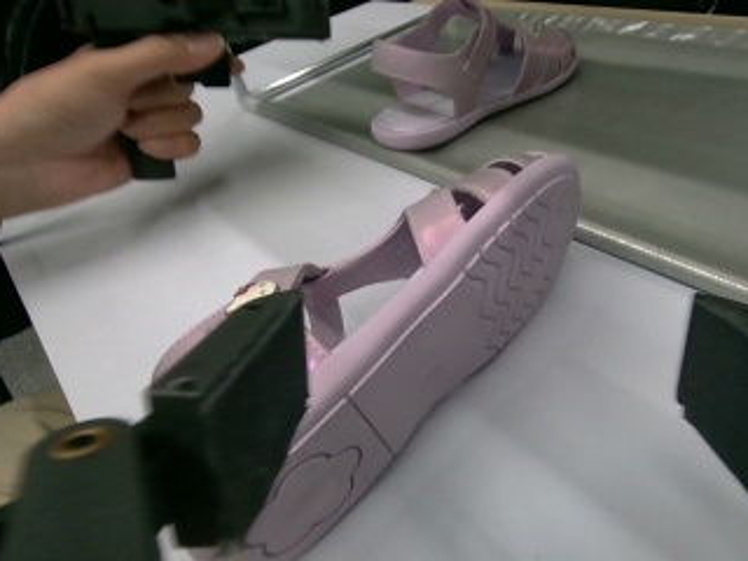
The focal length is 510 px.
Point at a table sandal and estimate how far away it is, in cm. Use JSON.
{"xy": [473, 246], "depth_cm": 14.9}
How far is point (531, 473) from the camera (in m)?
0.162
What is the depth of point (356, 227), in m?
0.286
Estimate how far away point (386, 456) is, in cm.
16.2
